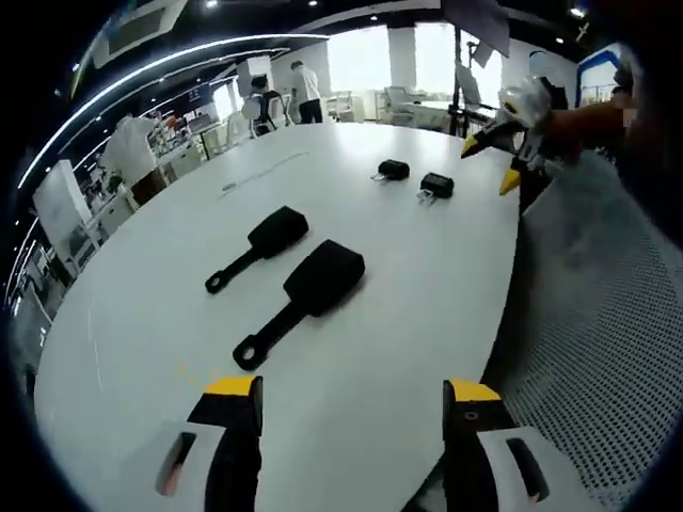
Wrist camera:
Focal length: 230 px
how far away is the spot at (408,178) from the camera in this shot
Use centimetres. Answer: 50.1
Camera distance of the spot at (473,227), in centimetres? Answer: 32.9
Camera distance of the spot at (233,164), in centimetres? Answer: 91.9
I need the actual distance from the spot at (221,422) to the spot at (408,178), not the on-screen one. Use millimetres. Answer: 554
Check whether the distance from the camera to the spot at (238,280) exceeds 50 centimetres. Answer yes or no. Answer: no
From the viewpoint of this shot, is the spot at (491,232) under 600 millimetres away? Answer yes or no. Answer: yes
